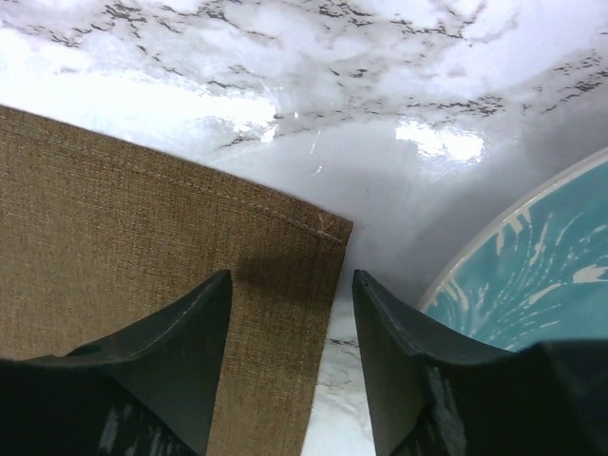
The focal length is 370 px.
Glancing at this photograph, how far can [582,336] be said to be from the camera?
13.6cm

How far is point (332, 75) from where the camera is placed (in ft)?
0.423

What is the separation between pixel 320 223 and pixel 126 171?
0.081 m

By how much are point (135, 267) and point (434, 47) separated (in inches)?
5.77

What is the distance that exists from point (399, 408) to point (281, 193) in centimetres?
9.0

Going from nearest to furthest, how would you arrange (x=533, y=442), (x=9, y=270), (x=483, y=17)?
1. (x=533, y=442)
2. (x=483, y=17)
3. (x=9, y=270)

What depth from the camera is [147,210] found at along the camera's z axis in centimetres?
15.4

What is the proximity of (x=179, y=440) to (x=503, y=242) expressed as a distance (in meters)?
0.106

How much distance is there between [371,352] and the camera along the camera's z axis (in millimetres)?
108

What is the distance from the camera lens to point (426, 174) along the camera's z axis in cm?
13.5

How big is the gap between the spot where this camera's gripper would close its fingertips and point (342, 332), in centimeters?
3.5

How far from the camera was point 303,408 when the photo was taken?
0.581 ft

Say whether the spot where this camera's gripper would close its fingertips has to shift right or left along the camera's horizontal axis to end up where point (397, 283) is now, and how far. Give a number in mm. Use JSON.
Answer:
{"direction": "right", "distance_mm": 43}

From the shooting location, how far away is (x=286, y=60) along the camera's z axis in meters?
0.129

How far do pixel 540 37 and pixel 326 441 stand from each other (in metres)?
0.189

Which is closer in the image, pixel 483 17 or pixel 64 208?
pixel 483 17

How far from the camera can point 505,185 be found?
13.3 cm

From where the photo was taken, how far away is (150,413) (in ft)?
0.236

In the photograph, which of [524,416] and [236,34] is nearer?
[524,416]

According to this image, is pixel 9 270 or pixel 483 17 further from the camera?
pixel 9 270

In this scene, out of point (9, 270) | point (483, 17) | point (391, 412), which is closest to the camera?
point (391, 412)

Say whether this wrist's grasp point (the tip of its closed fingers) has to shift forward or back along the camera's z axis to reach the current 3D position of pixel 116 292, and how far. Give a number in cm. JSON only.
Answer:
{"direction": "forward", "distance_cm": 2.0}

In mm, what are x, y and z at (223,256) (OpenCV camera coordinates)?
(-35, 11, 157)

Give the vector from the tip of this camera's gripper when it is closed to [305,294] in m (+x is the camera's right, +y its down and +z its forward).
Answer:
(0.006, 0.007, 0.009)

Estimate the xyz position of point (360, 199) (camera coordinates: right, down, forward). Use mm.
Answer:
(20, -12, 142)

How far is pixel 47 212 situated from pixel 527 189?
7.65 inches

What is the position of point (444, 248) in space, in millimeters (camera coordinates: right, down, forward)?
(53, 7, 143)
